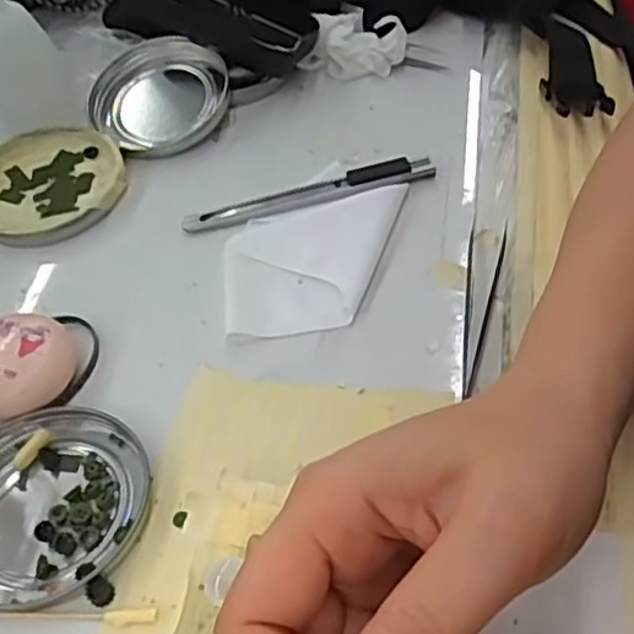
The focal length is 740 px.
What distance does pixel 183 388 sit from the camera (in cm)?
31.7

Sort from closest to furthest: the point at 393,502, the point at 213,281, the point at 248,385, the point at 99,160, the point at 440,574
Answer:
the point at 440,574 < the point at 393,502 < the point at 248,385 < the point at 213,281 < the point at 99,160

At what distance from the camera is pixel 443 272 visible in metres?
0.338

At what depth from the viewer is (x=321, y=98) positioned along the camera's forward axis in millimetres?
429

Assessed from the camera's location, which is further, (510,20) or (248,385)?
(510,20)

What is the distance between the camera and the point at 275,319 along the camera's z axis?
33.2 centimetres

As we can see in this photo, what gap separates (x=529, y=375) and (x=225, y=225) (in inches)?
7.95

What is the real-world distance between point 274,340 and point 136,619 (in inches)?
4.92

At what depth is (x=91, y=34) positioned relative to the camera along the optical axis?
1.558ft

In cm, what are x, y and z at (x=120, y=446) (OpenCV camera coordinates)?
(-7.7, 5.3, 30.2)

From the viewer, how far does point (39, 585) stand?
270 mm

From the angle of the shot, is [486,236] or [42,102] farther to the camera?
[42,102]

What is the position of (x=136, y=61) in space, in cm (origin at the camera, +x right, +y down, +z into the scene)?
(-9.7, -13.9, 43.2)

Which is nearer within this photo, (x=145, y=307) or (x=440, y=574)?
(x=440, y=574)

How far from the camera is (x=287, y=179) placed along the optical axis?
0.400 meters

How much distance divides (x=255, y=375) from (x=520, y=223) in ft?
0.467

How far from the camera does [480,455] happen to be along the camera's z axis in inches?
6.90

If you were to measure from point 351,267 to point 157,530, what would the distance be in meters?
0.142

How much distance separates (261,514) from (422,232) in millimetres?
169

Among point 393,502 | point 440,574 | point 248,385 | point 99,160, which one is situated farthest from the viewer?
point 99,160

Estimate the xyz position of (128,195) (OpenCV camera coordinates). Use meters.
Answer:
(-0.095, -0.061, 0.400)

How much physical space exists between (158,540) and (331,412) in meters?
0.082

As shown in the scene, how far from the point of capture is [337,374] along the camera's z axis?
31.1cm
